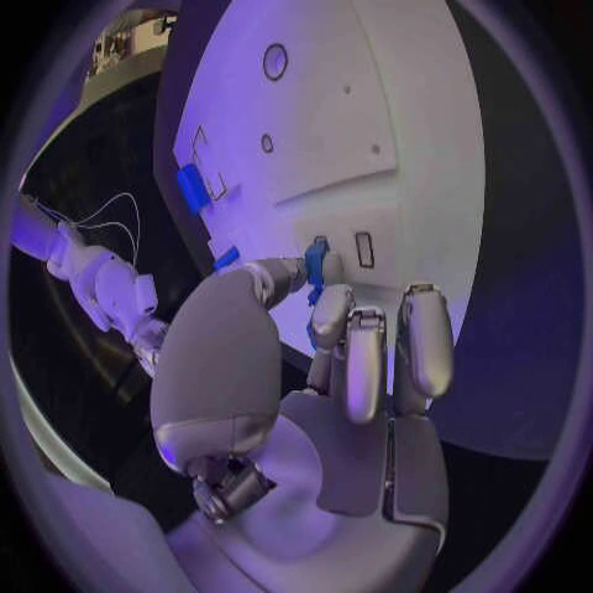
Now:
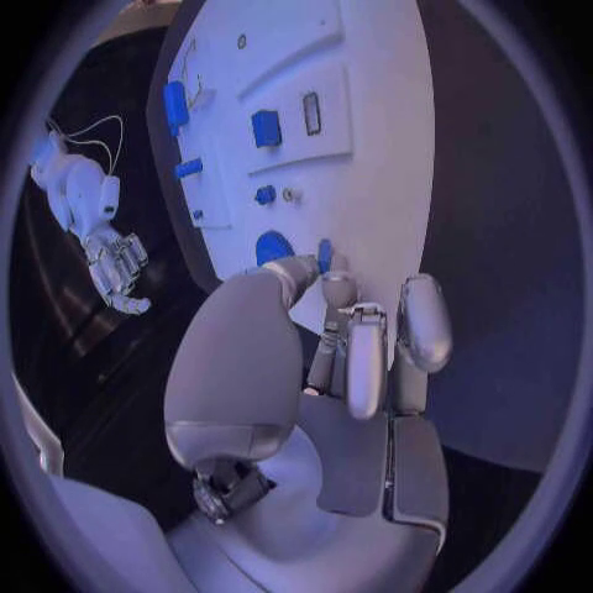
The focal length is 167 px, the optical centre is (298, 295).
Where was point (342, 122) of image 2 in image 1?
[395, 260]
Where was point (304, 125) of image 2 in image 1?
[356, 257]
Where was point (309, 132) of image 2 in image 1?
[361, 264]
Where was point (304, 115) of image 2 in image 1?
[356, 249]
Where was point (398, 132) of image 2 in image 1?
[444, 269]
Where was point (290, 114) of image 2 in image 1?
[341, 240]
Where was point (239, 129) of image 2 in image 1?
[278, 232]
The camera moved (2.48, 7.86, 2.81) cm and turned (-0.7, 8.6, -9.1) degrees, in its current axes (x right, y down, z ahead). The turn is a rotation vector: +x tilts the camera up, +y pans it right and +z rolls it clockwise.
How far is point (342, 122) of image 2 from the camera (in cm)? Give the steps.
Same point in image 1: (395, 260)
Lens distortion: too large to triangulate
Estimated depth ≈ 8.3 cm
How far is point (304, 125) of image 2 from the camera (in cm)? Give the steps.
Same point in image 1: (356, 257)
Lens distortion: small
With the camera's turn undone = (356, 257) rotated by (0.7, -8.6, 9.1) degrees = (334, 264)
Disparity in y = 264 - 125 = 139 px
Pixels from centre = 264 - 295 = -31 px
Depth = (focal length * move down - pixels from centre * move ahead) / disparity = (167 * 7.86 - (-31) * 2.81) / 139 = (1312.62 - (-87.11)) / 139 = 1399.73 / 139 = 10.1 cm
